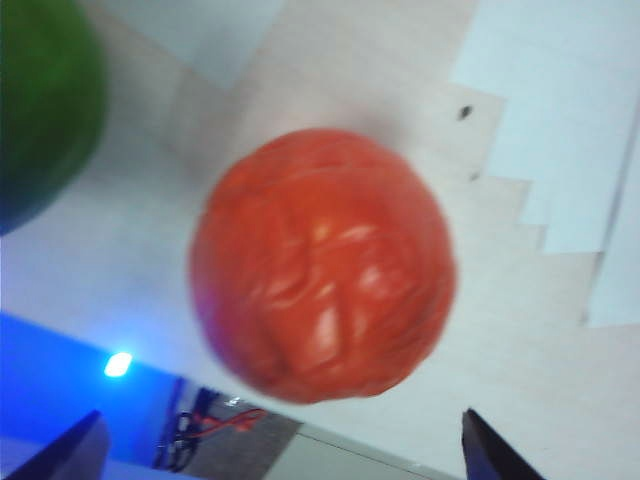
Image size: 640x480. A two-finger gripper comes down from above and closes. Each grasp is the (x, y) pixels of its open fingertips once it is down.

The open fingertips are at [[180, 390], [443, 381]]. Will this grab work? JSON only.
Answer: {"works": false, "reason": "slips"}

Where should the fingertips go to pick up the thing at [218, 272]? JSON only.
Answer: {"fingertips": [[155, 266], [478, 245]]}

